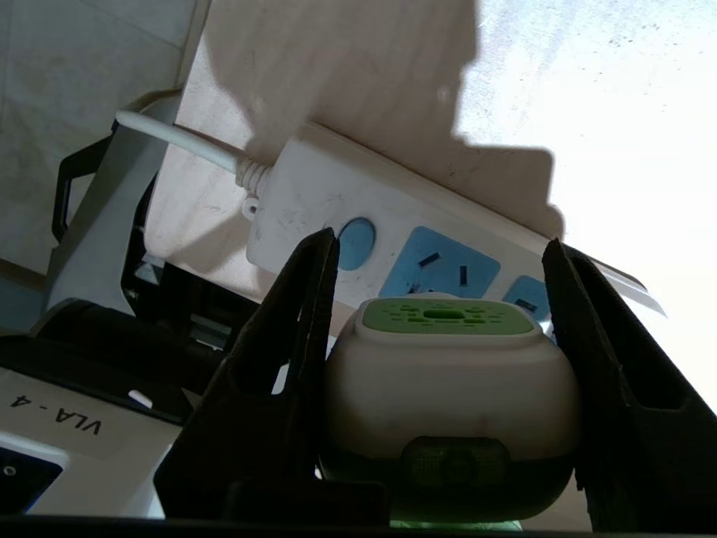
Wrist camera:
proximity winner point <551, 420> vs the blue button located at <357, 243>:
Point <551, 420>.
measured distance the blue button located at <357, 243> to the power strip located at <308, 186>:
0.03 metres.
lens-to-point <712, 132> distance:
0.19 metres.
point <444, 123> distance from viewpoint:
0.20 metres.
